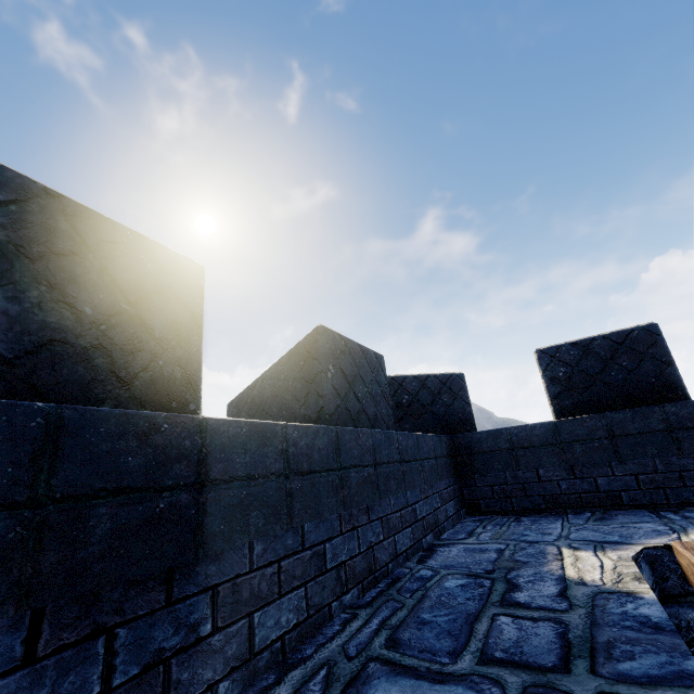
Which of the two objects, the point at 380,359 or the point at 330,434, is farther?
the point at 380,359

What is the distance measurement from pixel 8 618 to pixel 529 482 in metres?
4.64

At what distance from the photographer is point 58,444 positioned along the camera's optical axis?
3.36 feet

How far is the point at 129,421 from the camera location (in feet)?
3.98

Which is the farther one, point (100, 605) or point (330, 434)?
point (330, 434)

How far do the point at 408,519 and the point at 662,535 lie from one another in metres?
1.92

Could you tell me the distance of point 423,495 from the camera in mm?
3408

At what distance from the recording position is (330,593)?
1.88m

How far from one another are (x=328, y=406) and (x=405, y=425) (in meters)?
2.44

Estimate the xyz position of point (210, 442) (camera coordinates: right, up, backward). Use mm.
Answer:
(-578, -407, -1473)

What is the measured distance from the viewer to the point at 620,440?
12.7ft

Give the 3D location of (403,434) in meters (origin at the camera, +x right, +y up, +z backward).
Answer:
(0.55, -0.85, -3.36)

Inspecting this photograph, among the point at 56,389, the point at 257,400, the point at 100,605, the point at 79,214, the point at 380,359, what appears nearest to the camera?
the point at 100,605

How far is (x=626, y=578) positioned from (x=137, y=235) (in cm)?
320

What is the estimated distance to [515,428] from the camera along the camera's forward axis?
4418 mm

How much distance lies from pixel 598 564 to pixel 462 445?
98.2 inches

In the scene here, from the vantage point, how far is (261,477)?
167cm

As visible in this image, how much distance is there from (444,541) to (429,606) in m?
1.55

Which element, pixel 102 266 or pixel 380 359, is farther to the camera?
pixel 380 359

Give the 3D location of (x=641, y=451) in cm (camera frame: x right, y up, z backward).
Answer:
(319, -113, -376)

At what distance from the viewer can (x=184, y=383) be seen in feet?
5.77

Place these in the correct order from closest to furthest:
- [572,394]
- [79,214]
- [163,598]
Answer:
[163,598] → [79,214] → [572,394]

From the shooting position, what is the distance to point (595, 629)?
4.75ft
